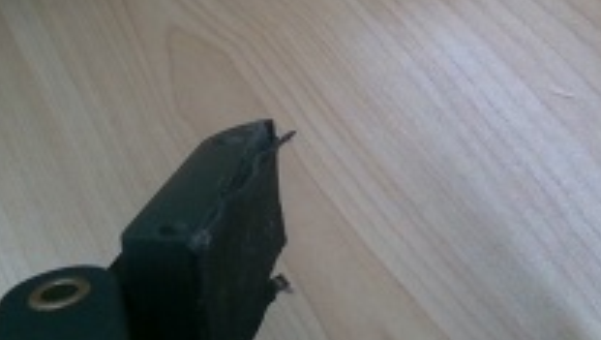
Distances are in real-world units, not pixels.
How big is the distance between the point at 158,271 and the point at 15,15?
20.4cm

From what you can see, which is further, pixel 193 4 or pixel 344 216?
pixel 193 4

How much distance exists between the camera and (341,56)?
19.7 cm

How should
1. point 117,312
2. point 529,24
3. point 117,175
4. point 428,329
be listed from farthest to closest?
point 117,175 > point 529,24 > point 428,329 > point 117,312

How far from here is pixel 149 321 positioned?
2.95 inches

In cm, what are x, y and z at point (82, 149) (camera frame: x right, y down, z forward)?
(-6.7, -0.7, 21.3)

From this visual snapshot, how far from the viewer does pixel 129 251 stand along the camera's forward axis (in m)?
0.074

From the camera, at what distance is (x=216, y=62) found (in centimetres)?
21.1

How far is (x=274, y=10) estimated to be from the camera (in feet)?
0.695

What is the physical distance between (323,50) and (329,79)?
11 mm

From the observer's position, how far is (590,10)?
0.176m

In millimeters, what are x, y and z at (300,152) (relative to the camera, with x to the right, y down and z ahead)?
(1, -5, 189)

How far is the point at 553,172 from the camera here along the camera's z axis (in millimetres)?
163

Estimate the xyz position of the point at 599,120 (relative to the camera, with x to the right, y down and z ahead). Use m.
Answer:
(0.083, -0.013, 0.164)

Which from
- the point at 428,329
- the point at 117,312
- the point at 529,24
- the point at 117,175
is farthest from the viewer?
the point at 117,175

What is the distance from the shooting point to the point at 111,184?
0.205 m

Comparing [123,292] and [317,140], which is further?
[317,140]

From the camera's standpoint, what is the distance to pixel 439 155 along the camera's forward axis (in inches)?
6.88

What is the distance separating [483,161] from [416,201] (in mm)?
22

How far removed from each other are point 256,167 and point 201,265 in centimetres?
2.2

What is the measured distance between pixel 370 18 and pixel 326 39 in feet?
0.050

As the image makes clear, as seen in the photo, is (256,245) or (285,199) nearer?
(256,245)

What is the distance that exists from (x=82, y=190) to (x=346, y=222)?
0.277ft
